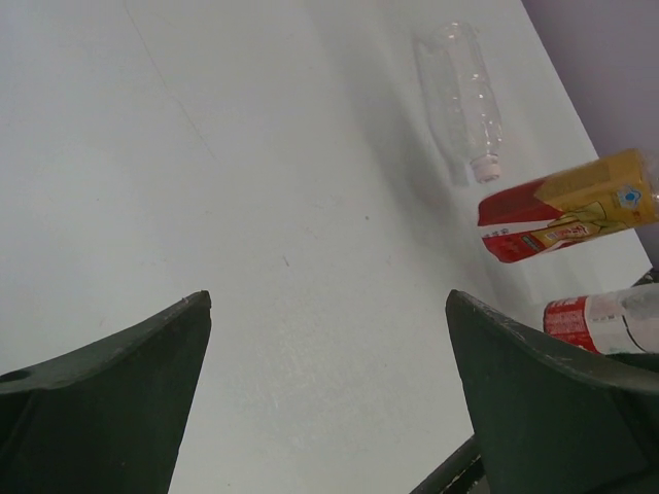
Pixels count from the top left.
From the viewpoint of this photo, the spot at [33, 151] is 281 mm away.
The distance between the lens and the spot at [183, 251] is 313 mm.
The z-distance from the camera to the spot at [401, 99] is 482 mm.
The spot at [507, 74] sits 616 mm from the camera.
